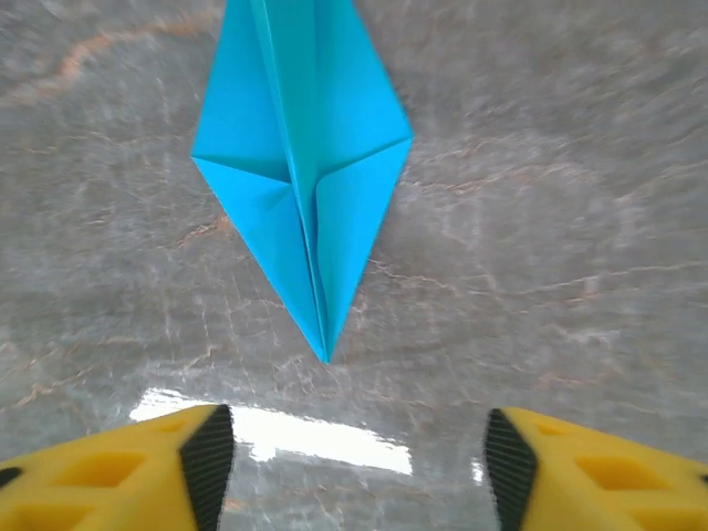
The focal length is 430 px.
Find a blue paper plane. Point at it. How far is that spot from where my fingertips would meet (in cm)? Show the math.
Where the fingertips would meet: at (360, 424), depth ≈ 9.3 cm
Blue paper plane: at (303, 141), depth ≈ 20.6 cm
Ahead = object depth − fingertip depth = 20.6 − 9.3 = 11.3 cm
Right of the fingertips ≈ -2.6 cm
Down from the fingertips ≈ -9.3 cm
Straight-line distance = √(ahead² + right² + down²) = √(11.3² + (-2.6)² + (-9.3)²) = 14.9 cm
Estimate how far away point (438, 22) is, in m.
0.215
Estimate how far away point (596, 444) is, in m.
0.072
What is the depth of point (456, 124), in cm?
22.2
